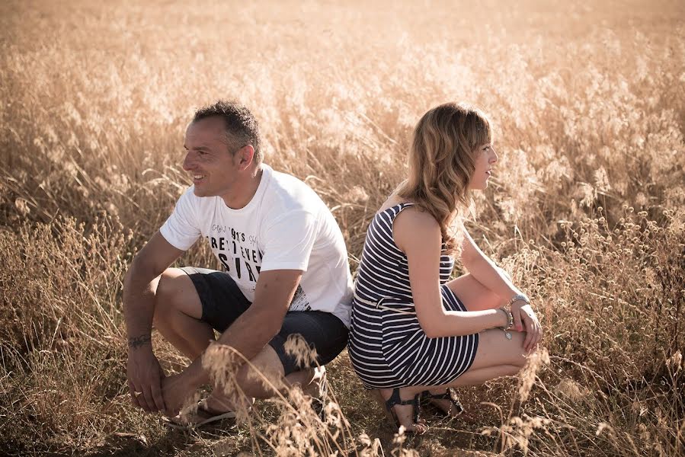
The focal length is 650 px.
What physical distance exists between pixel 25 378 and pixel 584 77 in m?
5.47

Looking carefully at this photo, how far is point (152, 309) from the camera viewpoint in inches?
117

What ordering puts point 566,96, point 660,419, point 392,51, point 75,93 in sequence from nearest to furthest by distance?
point 660,419 → point 566,96 → point 75,93 → point 392,51

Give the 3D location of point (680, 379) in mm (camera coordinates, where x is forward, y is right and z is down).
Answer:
(2932, 1532, 685)

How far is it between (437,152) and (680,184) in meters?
2.23

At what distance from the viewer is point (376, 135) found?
17.3 feet

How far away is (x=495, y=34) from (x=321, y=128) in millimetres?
8758

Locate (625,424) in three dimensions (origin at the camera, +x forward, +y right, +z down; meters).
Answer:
(2.61, 1.14, 0.79)

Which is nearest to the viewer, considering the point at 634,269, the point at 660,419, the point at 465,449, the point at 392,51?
the point at 660,419

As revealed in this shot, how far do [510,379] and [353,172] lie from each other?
7.93ft

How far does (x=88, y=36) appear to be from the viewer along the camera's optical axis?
12.0 m

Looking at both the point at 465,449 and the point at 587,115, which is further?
the point at 587,115

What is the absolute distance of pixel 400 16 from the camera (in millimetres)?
17484

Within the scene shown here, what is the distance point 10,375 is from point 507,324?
249 centimetres

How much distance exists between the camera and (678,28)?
22.8 ft

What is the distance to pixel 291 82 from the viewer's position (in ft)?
21.8

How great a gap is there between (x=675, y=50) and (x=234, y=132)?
536 cm

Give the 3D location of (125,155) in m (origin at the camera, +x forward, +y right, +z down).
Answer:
(5.37, -1.80, -0.60)

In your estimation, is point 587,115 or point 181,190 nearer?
point 181,190

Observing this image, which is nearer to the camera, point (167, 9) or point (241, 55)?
point (241, 55)

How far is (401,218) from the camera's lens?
261 cm

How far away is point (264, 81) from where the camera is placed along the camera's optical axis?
5859 millimetres

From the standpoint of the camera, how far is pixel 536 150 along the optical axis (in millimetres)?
4395
